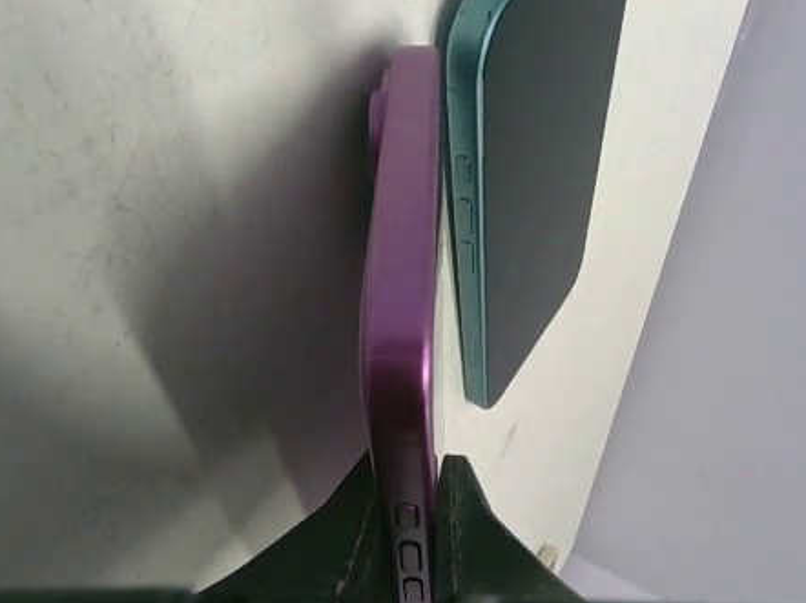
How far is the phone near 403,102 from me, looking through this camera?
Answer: about 0.105 m
